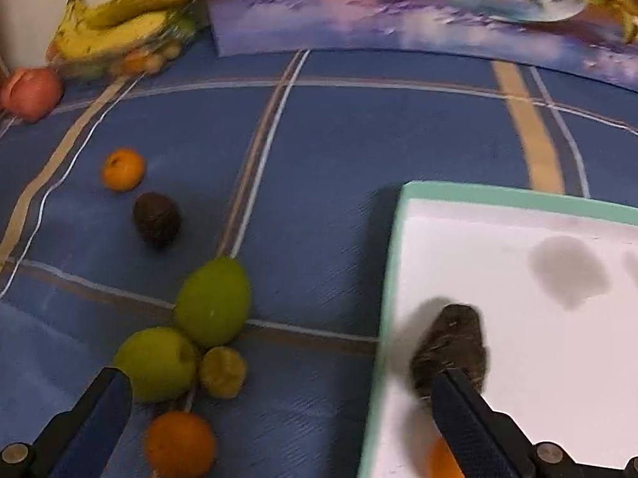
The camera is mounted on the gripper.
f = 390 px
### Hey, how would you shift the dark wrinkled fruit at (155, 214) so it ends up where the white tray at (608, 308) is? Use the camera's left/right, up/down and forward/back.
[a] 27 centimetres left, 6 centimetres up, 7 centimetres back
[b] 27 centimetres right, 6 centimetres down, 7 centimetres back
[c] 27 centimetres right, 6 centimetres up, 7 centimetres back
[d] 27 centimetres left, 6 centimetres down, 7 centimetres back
b

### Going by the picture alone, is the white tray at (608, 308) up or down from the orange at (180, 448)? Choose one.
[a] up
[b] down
a

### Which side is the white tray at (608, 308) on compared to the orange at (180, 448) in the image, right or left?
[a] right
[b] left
a

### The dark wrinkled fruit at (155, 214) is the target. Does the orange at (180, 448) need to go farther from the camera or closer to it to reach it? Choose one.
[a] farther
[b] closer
a

